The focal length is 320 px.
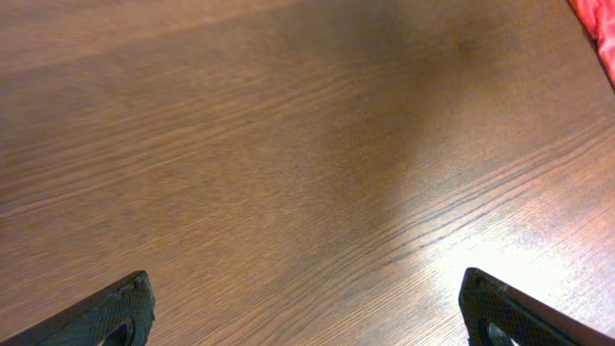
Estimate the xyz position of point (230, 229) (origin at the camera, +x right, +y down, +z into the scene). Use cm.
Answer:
(-6.2, 4.6, 25.7)

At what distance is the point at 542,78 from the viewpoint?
1.259 feet

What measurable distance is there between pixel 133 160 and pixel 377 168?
0.210 metres

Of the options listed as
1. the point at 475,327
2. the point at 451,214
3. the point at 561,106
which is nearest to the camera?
the point at 475,327

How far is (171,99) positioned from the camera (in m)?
0.263

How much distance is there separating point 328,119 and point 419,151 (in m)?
0.100

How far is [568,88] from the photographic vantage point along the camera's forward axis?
0.393m

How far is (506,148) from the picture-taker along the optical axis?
349 millimetres

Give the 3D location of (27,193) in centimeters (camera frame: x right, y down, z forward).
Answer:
(-19.9, 1.4, 22.5)

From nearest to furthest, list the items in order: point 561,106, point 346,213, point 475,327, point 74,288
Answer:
point 475,327
point 74,288
point 346,213
point 561,106

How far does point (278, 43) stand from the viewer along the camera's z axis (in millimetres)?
298

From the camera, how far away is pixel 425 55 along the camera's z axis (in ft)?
1.122

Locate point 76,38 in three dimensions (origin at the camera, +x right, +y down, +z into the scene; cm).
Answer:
(-18.4, -10.7, 25.2)

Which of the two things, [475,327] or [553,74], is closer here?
[475,327]

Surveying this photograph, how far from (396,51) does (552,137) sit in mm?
219

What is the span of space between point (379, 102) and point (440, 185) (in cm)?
10.3

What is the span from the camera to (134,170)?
246mm

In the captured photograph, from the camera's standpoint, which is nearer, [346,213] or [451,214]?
[346,213]

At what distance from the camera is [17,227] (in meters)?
0.220

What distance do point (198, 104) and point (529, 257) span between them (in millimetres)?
363

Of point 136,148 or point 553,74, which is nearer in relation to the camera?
point 136,148

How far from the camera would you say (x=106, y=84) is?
0.826 feet

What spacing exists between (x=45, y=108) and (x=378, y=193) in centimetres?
27.9
